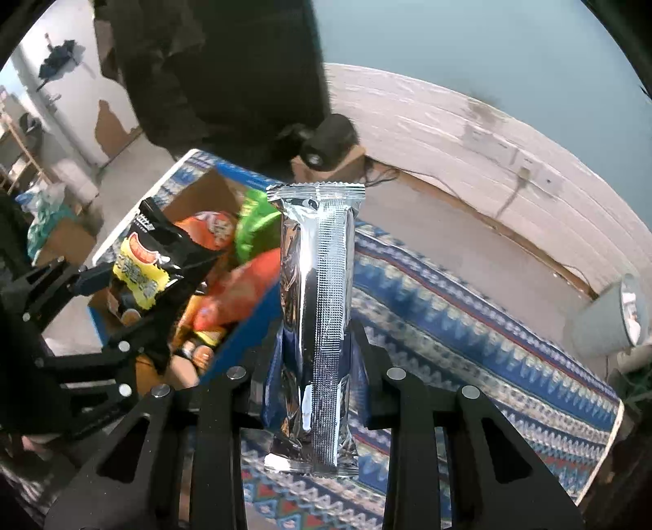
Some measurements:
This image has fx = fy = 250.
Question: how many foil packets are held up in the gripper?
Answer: just one

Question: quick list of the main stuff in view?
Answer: A silver foil packet in a black gripper, a box of snack bags, a patterned rug, a grey bin and a white brick wall.

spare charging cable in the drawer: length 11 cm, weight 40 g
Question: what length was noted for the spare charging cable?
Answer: The spare charging cable is noted as 11 cm long.

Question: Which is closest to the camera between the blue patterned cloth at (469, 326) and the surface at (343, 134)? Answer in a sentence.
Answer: It's the blue patterned cloth at (469, 326).

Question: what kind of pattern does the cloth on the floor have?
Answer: It has bands of small geometric shapes, mostly in blue and white.

